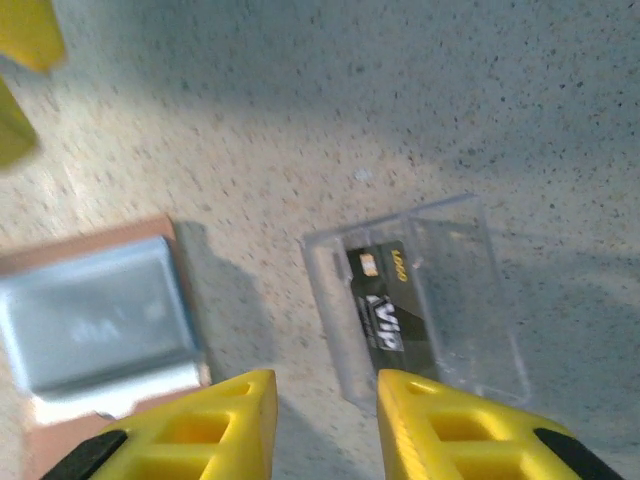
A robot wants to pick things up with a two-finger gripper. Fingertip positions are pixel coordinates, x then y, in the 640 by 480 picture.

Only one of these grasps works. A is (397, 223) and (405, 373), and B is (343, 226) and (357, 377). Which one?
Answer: A

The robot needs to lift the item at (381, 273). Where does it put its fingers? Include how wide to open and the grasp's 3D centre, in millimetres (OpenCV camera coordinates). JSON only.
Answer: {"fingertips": [[347, 330], [433, 282]], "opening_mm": 55, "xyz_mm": [39, 35, 218]}

